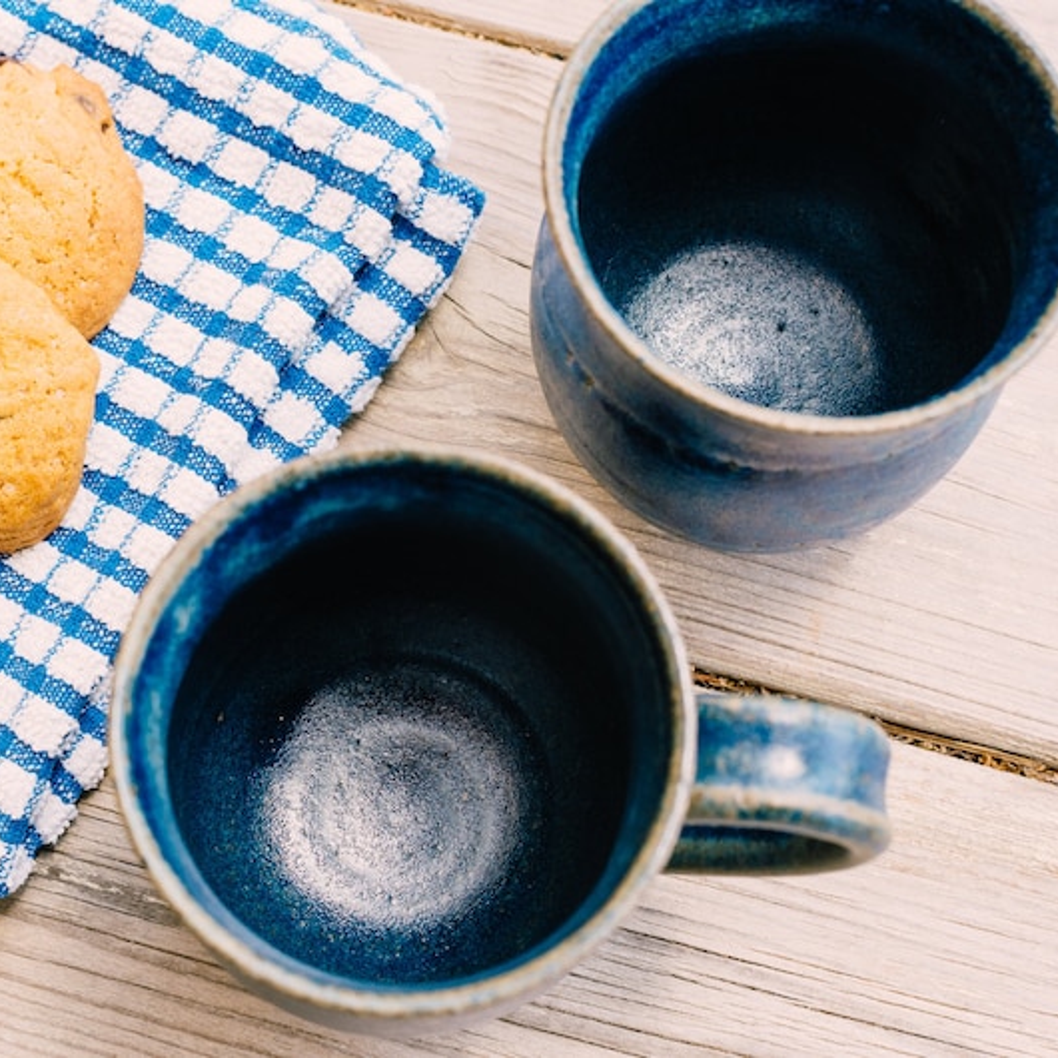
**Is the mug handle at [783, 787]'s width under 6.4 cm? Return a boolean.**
true

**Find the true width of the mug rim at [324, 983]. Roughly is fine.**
8 cm

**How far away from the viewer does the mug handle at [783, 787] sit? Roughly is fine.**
31 cm

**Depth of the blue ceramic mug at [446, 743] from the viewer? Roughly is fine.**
40 cm

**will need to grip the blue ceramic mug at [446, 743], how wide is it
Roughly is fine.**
10 cm

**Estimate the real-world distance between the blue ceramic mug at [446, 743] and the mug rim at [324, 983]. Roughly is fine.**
9 cm

